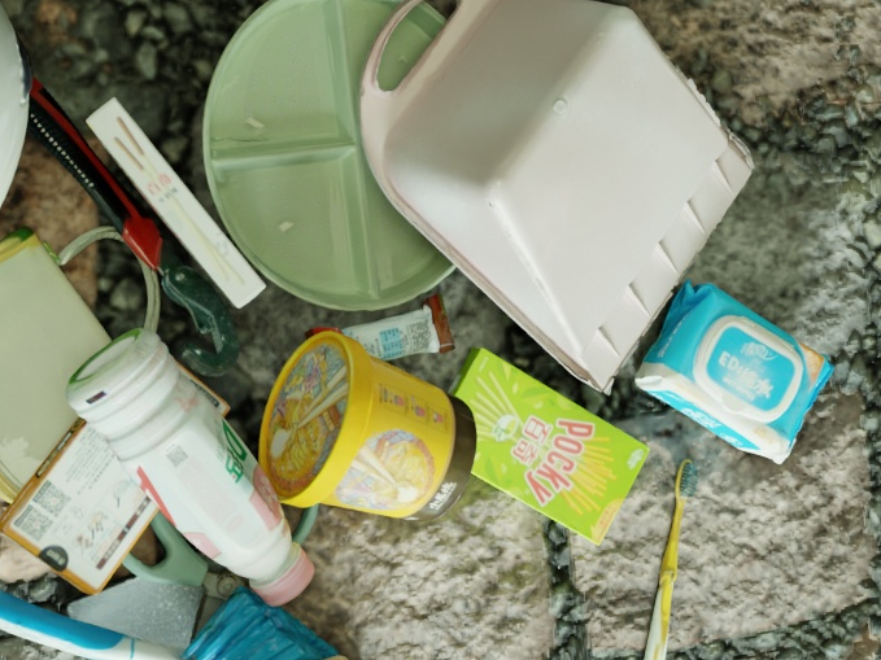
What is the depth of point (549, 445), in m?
0.88
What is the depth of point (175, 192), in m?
0.79
